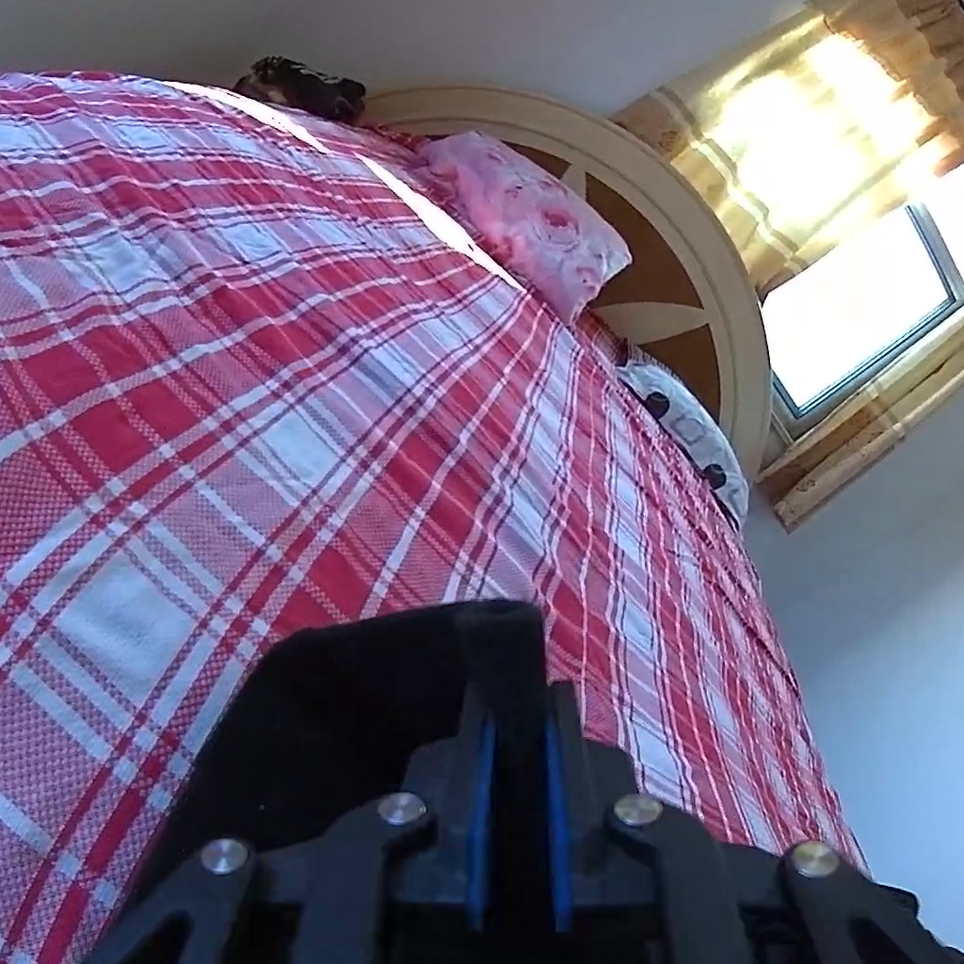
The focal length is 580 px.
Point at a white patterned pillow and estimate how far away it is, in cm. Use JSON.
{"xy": [661, 391], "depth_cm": 147.8}
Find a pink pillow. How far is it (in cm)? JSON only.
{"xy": [530, 220], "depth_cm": 112.9}
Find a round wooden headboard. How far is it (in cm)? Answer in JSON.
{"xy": [687, 301], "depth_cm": 164.0}
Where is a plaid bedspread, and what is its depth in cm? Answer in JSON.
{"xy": [153, 382], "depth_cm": 23.0}
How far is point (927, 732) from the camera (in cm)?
151.6
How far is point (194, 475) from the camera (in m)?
0.225
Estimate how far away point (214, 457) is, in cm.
24.1
